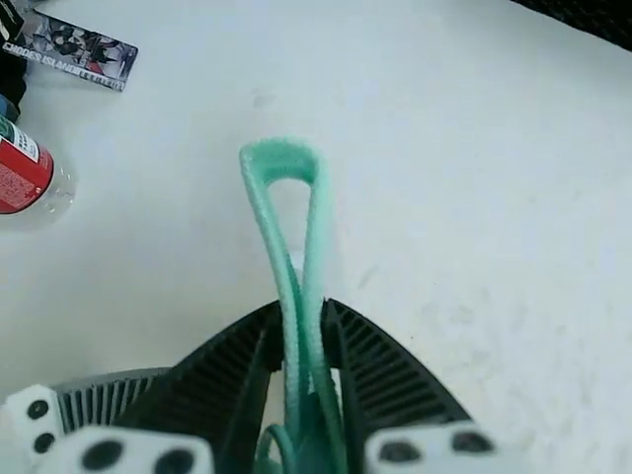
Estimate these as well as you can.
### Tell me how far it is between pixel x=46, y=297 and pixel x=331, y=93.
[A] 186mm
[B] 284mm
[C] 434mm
B

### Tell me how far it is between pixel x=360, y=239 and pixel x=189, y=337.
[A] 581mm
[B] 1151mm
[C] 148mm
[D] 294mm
C

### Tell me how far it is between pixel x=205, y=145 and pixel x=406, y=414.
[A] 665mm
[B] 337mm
B

